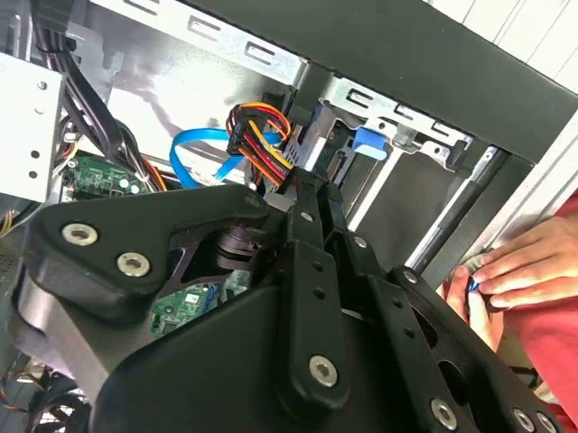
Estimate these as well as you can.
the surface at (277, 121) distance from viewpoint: 22.2cm.
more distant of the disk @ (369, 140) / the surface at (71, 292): The disk @ (369, 140).
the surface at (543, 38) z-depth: 33.2cm.
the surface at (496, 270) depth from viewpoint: 42.4cm.
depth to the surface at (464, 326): 10.5cm.
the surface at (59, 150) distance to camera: 26.5cm.
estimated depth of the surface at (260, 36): 13.5cm.
